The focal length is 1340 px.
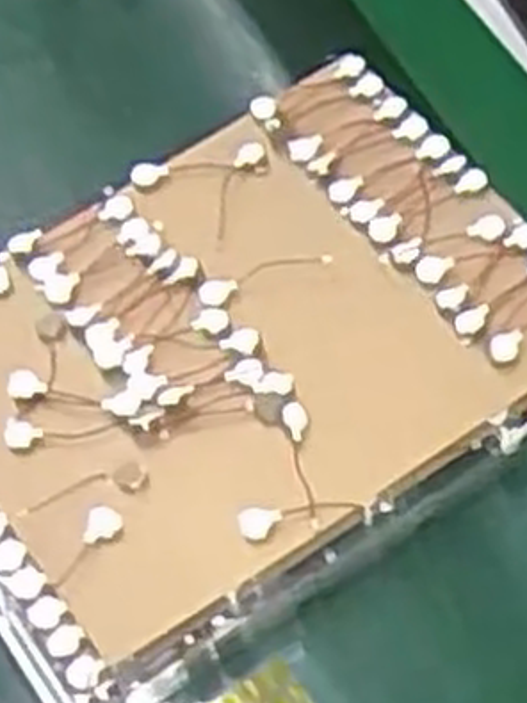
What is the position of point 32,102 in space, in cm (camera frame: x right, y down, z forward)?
(-9.5, -10.2, 57.6)

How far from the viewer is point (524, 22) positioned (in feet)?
1.80

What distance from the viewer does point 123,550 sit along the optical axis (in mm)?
410

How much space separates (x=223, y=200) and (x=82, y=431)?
10.1cm

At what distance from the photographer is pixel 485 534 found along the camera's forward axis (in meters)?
0.42

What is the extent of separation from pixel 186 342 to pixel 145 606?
9.5cm

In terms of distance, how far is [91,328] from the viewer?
455 mm

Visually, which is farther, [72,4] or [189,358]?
[72,4]

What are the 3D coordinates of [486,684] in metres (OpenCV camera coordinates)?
(0.070, 0.103, 0.408)

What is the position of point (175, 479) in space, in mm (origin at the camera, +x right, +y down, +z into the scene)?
(-28, 41, 424)

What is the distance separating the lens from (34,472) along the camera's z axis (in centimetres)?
42.9

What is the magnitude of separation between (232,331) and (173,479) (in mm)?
56

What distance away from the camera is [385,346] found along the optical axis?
0.45 m

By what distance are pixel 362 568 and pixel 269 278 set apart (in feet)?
0.35

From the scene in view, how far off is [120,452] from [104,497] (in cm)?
1.6

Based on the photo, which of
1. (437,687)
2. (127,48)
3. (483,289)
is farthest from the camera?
(127,48)

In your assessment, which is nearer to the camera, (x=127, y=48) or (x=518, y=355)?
(x=518, y=355)

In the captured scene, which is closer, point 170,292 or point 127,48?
point 170,292

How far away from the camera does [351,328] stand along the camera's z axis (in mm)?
451

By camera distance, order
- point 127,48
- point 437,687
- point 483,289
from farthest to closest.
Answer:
1. point 127,48
2. point 483,289
3. point 437,687

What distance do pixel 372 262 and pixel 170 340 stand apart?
7.3 cm

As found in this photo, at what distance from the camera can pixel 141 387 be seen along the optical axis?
440 millimetres

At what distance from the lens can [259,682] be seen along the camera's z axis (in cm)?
40.7
